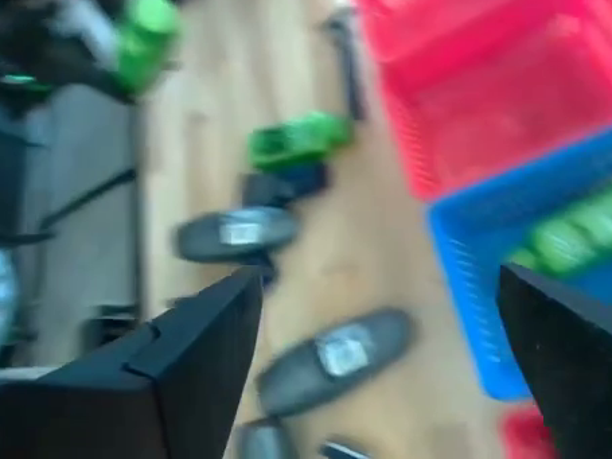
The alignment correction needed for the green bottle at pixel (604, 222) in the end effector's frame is 13.1 centimeters right and 3.3 centimeters down.
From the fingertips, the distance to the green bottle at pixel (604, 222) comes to 18.7 centimeters.
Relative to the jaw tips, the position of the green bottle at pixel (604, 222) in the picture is higher.
